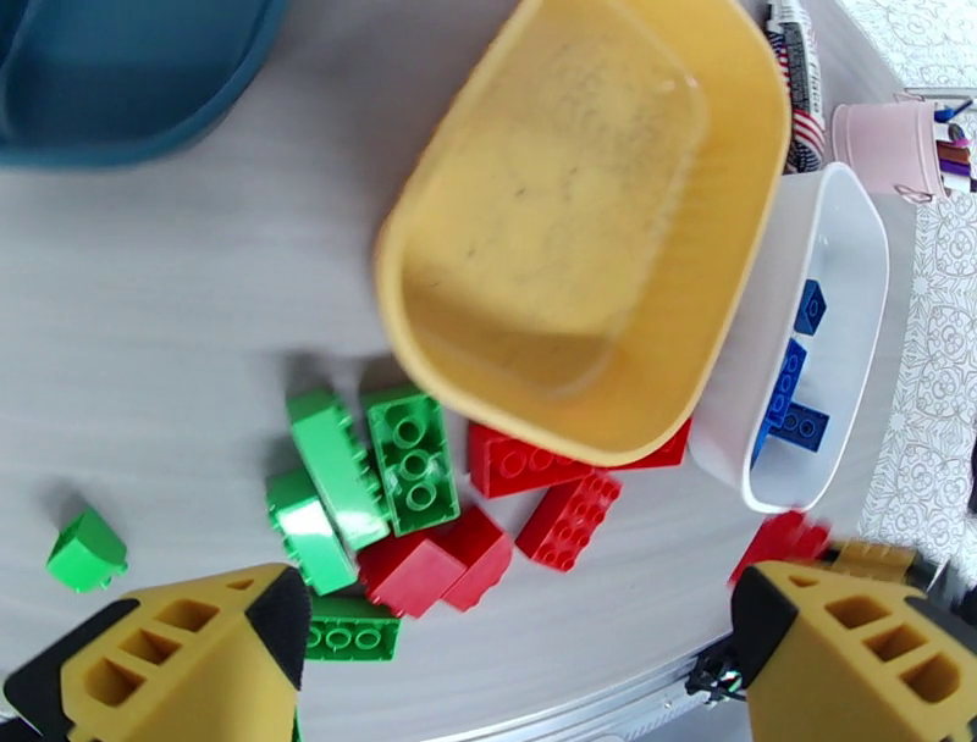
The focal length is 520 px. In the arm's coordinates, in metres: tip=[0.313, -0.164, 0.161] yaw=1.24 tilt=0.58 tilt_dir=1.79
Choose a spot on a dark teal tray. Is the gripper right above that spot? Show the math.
Dark teal tray: pixel (122, 134)
Where the gripper would land: (354, 429)
Gap right in the picture ≈ -0.098 m
Gap up in the picture ≈ 0.125 m
Picture right, in the arm's axes = (cos(yaw), sin(yaw)) = (cos(1.24), sin(1.24)) = (0.325, 0.946)
Picture up, in the arm's axes = (-sin(yaw), cos(yaw)) = (-0.946, 0.325)
Move = gap right × picture right + gap up × picture up = -0.098 × (0.325, 0.946) + 0.125 × (-0.946, 0.325) = (-0.150, -0.052) m
Target = tip + move = (0.313, -0.164) + (-0.150, -0.052) = (0.163, -0.216) m
Length of the move = √((-0.150)² + (-0.052)²) = 0.159 m
Lined up (within 0.02 m)? 0.159 ≥ 0.02, so no
